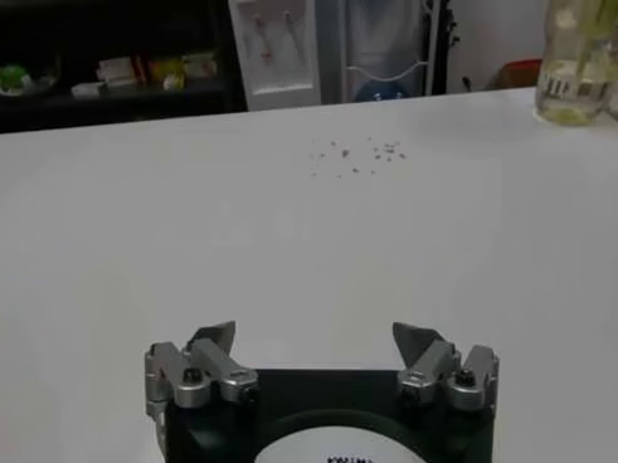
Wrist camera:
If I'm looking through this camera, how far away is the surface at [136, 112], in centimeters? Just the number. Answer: 197.7
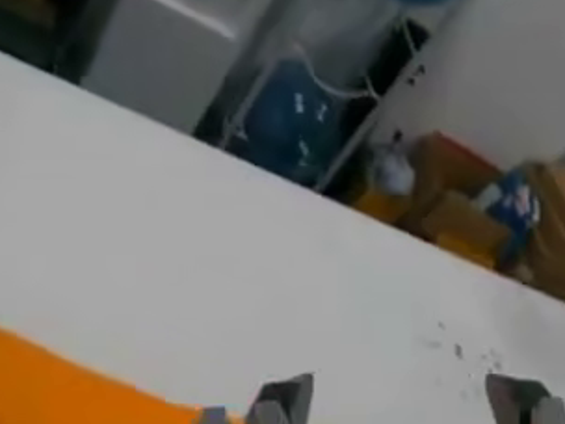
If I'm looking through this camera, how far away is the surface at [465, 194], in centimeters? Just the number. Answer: 234.5
